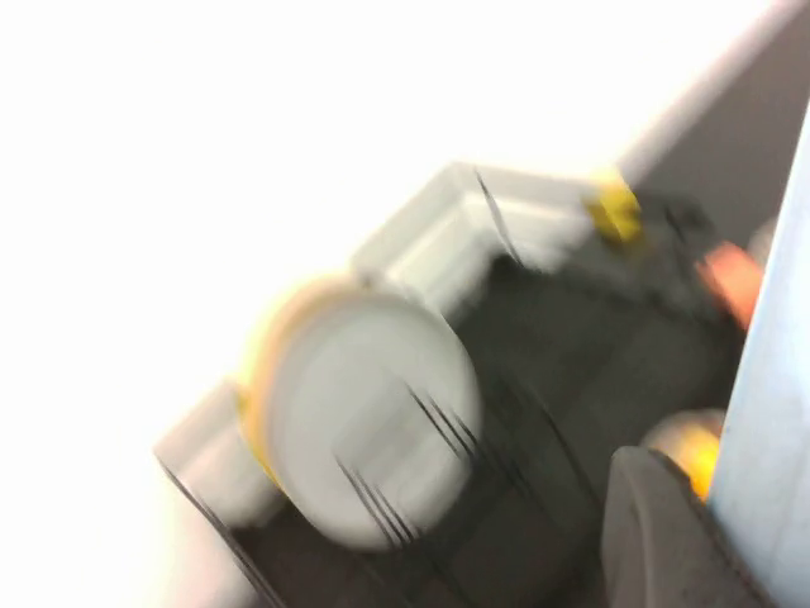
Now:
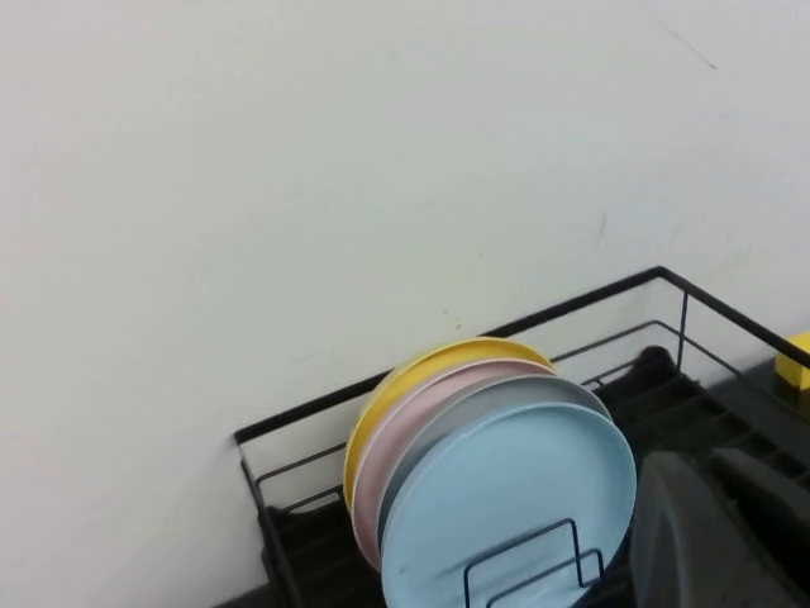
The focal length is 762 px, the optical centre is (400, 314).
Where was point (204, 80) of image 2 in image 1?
out of view
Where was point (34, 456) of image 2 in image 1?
out of view
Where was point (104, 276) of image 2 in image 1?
out of view
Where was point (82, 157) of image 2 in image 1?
out of view
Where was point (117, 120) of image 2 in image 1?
out of view
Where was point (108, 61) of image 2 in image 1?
out of view
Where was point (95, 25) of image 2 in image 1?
out of view
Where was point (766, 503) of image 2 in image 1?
on the gripper
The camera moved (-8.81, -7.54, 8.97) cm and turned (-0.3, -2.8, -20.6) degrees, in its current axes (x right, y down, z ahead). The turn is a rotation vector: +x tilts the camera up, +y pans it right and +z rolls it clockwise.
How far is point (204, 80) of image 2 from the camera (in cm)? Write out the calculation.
In image 1: out of view, so can't triangulate
Depth ≈ 48.6 cm
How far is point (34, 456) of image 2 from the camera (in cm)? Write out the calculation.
In image 1: out of view, so can't triangulate
Depth ≈ 56.0 cm
